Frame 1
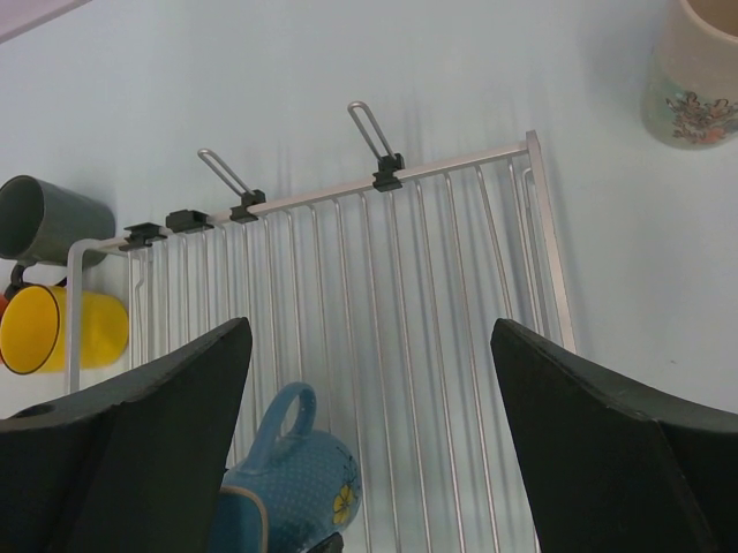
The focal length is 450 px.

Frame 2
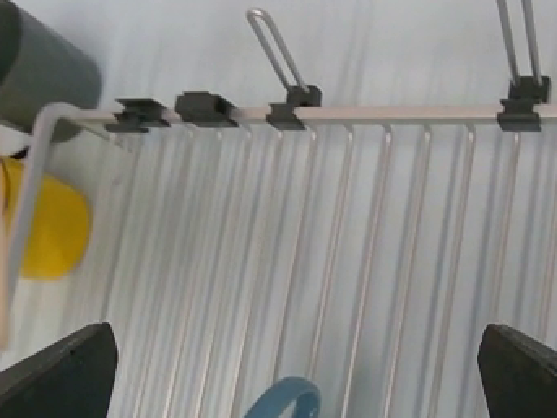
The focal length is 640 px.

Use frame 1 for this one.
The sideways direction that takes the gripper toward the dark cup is left.
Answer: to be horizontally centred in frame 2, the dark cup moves right.
